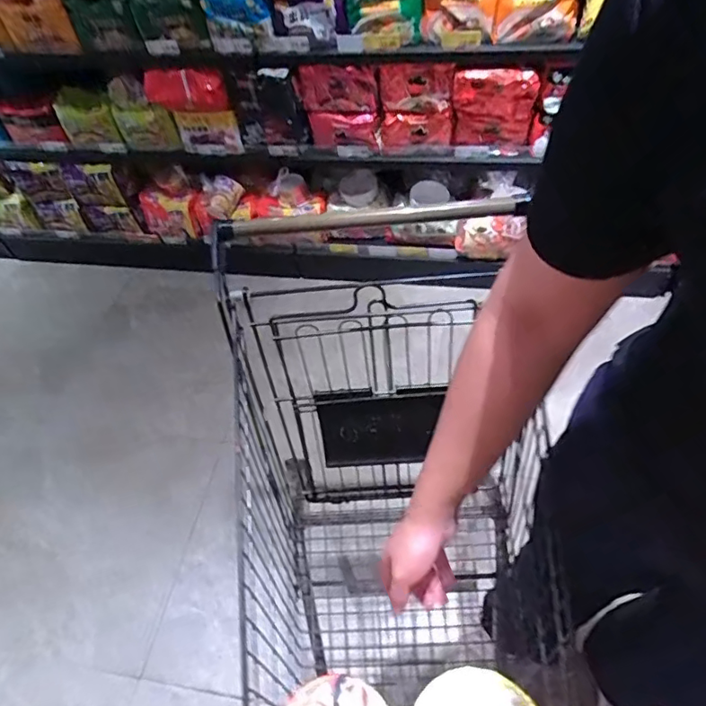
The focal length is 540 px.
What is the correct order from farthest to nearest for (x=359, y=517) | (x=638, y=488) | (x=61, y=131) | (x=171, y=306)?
(x=171, y=306) → (x=61, y=131) → (x=359, y=517) → (x=638, y=488)

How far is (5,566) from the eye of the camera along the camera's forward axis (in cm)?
129.2

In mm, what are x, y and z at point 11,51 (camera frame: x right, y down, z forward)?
(-893, -787, 1400)

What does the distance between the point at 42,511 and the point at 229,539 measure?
19.66 inches

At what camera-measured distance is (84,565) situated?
1.291 metres

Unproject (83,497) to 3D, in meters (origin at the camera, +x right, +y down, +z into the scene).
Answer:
(-0.704, 0.376, 1.398)

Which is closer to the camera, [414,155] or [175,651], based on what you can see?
[175,651]

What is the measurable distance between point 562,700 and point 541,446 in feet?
1.183

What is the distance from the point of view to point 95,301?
1.776 metres

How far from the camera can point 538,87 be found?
4.128 ft

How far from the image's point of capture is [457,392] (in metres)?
0.502

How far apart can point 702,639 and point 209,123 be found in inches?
57.83

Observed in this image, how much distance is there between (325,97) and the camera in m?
1.357

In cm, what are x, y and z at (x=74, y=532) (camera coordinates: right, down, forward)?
(-69.8, 44.8, 134.1)

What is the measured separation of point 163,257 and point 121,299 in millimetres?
200

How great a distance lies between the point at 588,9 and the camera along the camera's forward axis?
112.7cm

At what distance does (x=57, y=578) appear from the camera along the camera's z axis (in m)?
1.272

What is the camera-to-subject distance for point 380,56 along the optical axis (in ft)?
4.087

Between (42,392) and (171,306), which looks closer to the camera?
(42,392)

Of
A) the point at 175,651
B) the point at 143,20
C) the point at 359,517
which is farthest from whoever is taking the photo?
the point at 143,20

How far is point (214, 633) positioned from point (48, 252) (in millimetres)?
1368

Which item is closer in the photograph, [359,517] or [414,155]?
[359,517]

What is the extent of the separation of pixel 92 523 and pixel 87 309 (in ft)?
2.411
